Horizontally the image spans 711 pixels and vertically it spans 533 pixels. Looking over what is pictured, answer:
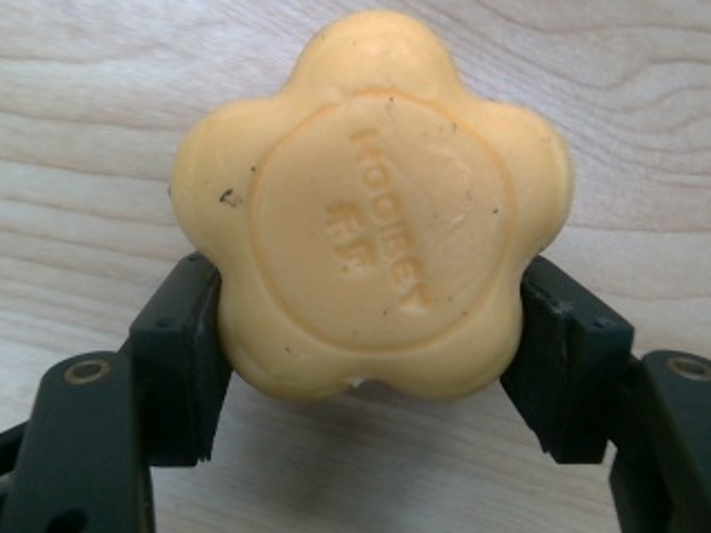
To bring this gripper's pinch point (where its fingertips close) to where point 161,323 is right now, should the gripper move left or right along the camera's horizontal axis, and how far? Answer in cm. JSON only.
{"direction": "left", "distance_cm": 3.1}

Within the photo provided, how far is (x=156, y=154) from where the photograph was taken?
0.108 meters

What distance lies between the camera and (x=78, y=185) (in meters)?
0.108

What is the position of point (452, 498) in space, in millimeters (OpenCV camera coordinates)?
(25, 60, 126)

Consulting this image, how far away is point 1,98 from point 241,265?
0.270 ft

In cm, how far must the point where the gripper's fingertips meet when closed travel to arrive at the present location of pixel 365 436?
3.7

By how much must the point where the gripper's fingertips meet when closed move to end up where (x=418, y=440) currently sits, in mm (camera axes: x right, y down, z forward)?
(13, 38, 10)

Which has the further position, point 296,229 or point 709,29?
point 709,29

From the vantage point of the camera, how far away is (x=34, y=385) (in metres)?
0.113

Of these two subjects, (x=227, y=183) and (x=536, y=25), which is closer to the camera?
(x=227, y=183)

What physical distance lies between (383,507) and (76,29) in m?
0.135

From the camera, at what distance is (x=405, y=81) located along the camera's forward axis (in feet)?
0.204

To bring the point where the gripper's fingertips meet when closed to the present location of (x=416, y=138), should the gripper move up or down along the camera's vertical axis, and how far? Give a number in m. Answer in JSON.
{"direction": "up", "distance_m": 0.023}

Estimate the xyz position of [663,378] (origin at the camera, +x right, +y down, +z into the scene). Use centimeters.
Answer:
(4.1, 1.5, 6.6)

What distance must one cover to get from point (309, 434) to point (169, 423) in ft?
0.191

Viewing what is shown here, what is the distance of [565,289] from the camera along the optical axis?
0.265 feet

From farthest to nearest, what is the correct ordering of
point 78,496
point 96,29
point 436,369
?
point 96,29 > point 436,369 > point 78,496

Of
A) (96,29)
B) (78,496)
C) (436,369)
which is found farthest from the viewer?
(96,29)

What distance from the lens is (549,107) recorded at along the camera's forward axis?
0.114m

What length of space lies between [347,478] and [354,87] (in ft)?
0.322

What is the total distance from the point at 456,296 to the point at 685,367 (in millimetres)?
34

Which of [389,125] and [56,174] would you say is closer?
[389,125]

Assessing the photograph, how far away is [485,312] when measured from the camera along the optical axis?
69mm

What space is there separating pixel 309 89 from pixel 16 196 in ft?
0.277

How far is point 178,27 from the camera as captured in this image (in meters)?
0.105

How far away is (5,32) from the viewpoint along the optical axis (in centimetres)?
10.2

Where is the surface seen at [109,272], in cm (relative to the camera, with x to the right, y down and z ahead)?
(-5.8, 0.1, 11.1)
